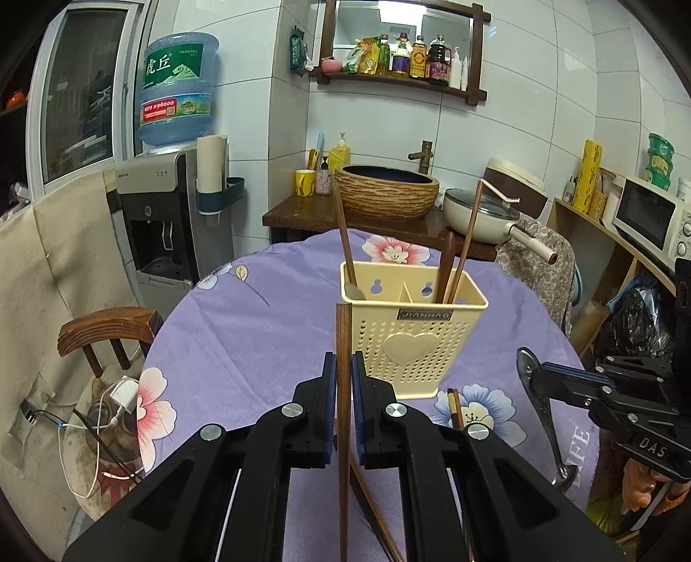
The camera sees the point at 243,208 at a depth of 0.90 meters.
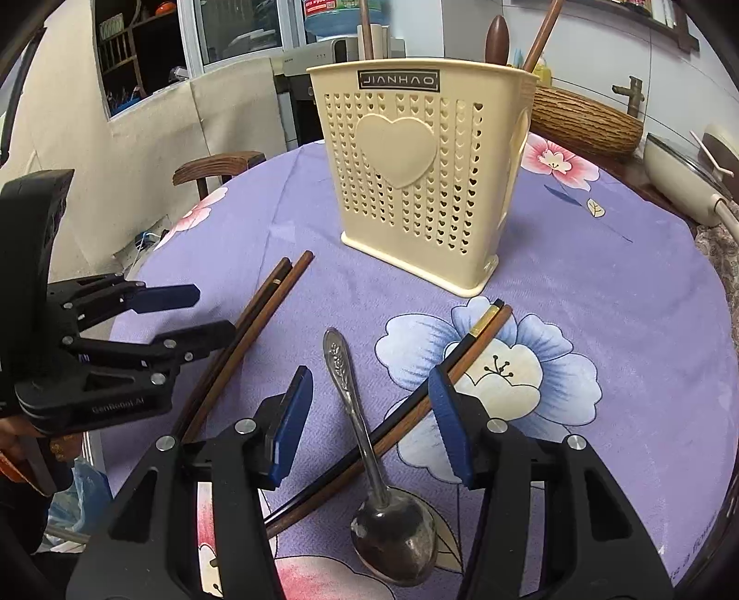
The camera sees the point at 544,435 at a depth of 0.12 meters.
